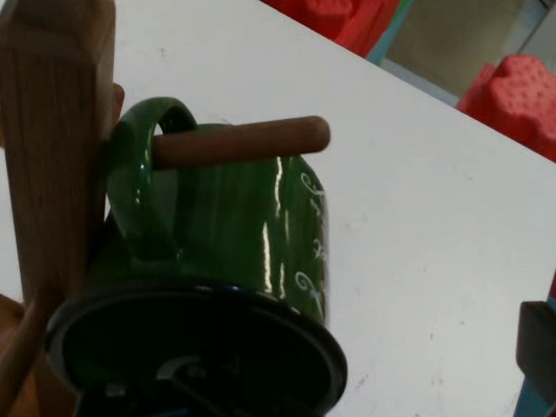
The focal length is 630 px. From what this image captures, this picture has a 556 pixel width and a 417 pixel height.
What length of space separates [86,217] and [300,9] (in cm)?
65.3

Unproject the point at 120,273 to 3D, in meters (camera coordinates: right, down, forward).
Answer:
(-0.043, 0.018, 0.170)

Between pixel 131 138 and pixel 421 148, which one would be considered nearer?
pixel 131 138

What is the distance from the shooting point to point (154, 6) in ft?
2.07

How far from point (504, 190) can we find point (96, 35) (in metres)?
0.52

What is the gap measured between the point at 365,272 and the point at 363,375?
0.09 metres

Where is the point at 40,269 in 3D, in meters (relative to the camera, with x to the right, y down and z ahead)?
(-0.078, 0.020, 0.208)

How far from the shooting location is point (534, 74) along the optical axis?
30.54 inches

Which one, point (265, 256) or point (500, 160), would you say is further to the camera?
point (500, 160)

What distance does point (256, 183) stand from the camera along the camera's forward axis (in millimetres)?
188

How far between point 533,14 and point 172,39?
1.50 m

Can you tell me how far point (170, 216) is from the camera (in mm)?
174

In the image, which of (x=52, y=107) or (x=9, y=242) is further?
(x=9, y=242)

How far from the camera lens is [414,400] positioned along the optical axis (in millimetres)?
451

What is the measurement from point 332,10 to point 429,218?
0.34 meters

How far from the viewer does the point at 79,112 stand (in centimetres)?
14.9

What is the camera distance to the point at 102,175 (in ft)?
0.58

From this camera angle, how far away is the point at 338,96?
2.031 feet

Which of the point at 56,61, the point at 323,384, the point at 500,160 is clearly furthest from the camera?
the point at 500,160

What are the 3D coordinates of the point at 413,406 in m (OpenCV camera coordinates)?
(0.095, 0.139, 0.449)

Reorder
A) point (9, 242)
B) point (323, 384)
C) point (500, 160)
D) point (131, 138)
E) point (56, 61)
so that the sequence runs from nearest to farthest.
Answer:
1. point (56, 61)
2. point (131, 138)
3. point (323, 384)
4. point (9, 242)
5. point (500, 160)

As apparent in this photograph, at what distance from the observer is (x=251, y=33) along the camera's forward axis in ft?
2.10

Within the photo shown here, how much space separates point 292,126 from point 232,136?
1.6 centimetres
